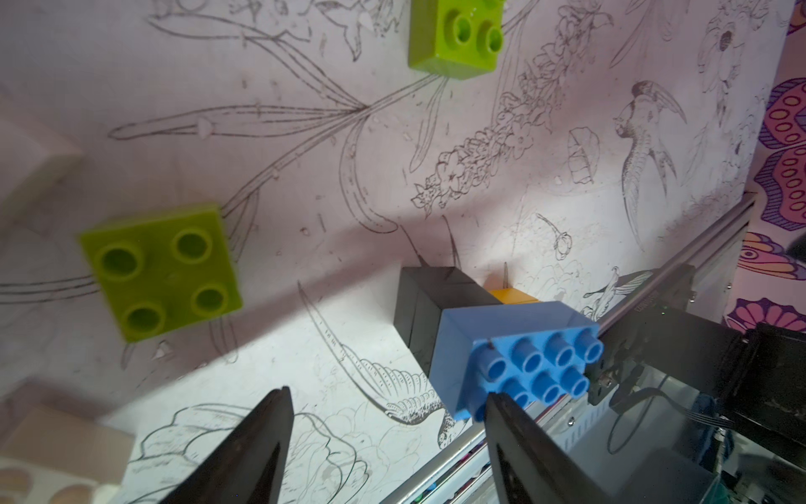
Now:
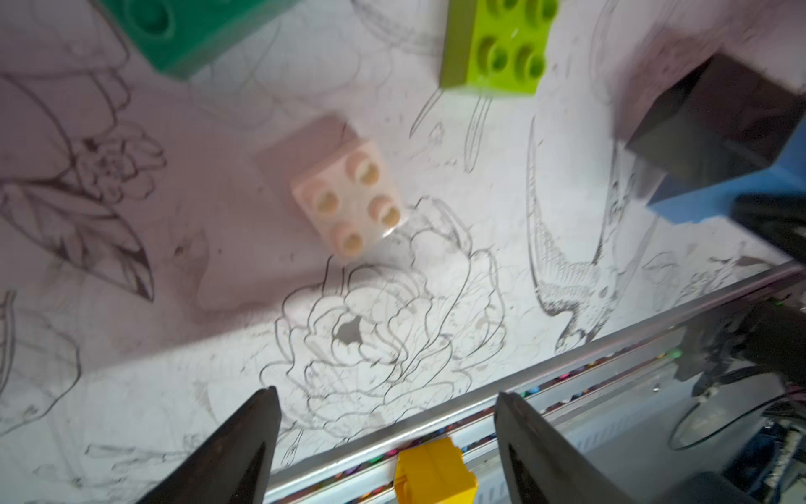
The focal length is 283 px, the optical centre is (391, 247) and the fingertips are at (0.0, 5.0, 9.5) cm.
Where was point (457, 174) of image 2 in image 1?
[217, 372]
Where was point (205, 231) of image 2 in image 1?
out of view
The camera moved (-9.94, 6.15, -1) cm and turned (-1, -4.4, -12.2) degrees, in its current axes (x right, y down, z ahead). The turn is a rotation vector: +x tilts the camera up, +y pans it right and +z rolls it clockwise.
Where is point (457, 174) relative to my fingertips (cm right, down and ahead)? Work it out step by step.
Same point in image 1: (217, 372)
Lens distortion: small
Without the rotation = (217, 372) rotated by (1, 4.4, 12.2) degrees = (226, 325)
Shift in x = 226 − 457 = -231 px
Pixels from centre = 226 − 391 = -165 px
Depth = (focal length × move right − pixels from centre × move ahead) ÷ shift = (283 × (-9.94) − (-165) × (-1)) ÷ (-231) = (-2813.02 − 165) ÷ (-231) = -2978.02 ÷ (-231) = 12.9 cm
Right of the camera ≈ 3.0 cm
Down from the camera ≈ -3.1 cm
Offset = (right, down, depth) − fingertips = (3.0, -3.1, 12.9) − (0.0, 5.0, 9.5) = (3.0, -8.1, 3.4) cm
If I closed now, would that point be between the fingertips? no
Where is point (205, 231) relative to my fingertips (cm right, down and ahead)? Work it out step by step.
Same point in image 1: out of view, so can't triangulate
Depth by eye ≈ 10.3 cm
Right of the camera = (x − centre x) × depth ÷ focal length = (205 − 391) × 10.3 ÷ 283 = -6.8 cm
Down from the camera = (y − centre y) × depth ÷ focal length = (231 − 247) × 10.3 ÷ 283 = -0.6 cm
Offset = (right, down, depth) − fingertips = (-6.8, -0.6, 10.3) − (0.0, 5.0, 9.5) = (-6.8, -5.6, 0.8) cm
If I closed now, would that point be between the fingertips? no
